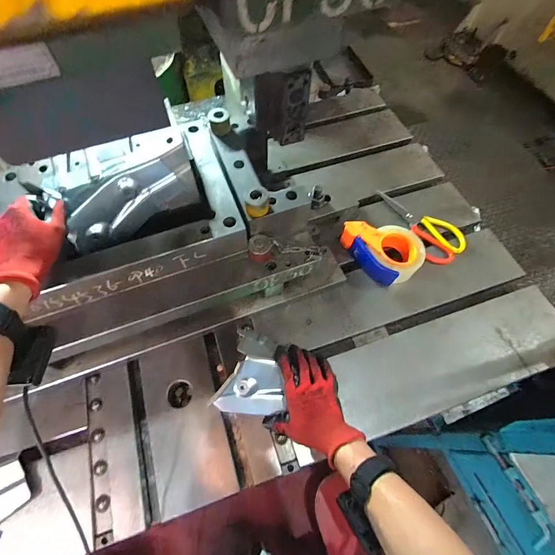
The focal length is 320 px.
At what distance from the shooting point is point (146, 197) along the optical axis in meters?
0.485

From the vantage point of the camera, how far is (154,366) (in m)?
0.589

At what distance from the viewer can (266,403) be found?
1.813 feet

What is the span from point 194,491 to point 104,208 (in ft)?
1.542

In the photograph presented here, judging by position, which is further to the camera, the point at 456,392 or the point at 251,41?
the point at 456,392

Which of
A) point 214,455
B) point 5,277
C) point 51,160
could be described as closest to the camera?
point 5,277

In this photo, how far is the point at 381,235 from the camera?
26.37 inches

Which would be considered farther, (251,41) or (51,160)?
(51,160)

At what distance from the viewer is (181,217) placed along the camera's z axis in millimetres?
531

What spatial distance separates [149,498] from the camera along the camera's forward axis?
0.529 metres

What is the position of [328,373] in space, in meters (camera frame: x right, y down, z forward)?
(0.086, 0.163, 0.557)

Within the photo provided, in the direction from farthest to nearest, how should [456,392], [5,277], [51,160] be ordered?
1. [456,392]
2. [51,160]
3. [5,277]

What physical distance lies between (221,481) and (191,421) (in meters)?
0.105

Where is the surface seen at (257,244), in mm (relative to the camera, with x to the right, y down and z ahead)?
(-35, -58, 538)

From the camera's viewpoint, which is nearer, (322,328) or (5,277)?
(5,277)

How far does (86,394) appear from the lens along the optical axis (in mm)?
571

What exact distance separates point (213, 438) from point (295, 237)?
38.0 cm

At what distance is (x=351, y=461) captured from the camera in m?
0.423

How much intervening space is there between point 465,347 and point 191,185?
599 millimetres

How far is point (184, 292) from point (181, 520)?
395 millimetres

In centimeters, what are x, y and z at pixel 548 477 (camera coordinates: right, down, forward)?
(63.3, 46.6, 80.0)

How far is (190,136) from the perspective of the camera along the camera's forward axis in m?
0.566

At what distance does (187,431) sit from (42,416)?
0.268m
